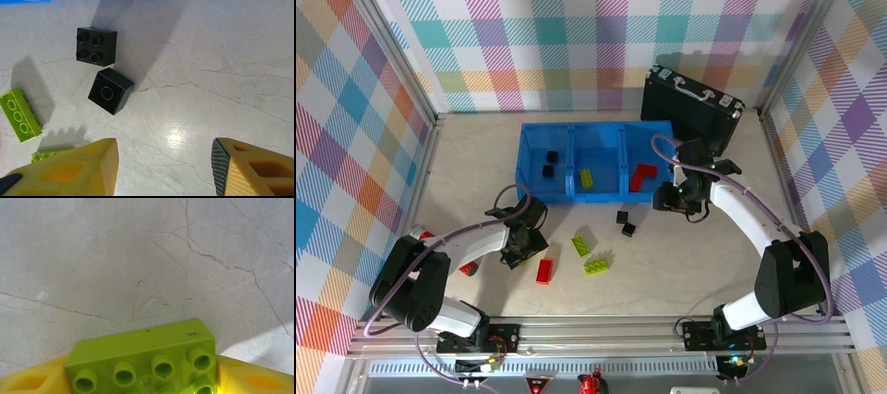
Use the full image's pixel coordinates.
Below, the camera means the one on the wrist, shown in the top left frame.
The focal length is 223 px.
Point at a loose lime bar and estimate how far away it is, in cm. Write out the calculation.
Location: (19, 114)
Edges: (7, 91), (32, 137)
Span in pixels = √((32 − 7)² + (137 − 91)²) = 52 px
Real span ≈ 6.3 cm
Distance from the camera = focal length × real span / span in pixels = 223 × 6.3 / 52 = 27.0 cm
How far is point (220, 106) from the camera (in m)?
0.197
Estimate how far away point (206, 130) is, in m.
0.206
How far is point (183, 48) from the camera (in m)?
0.197
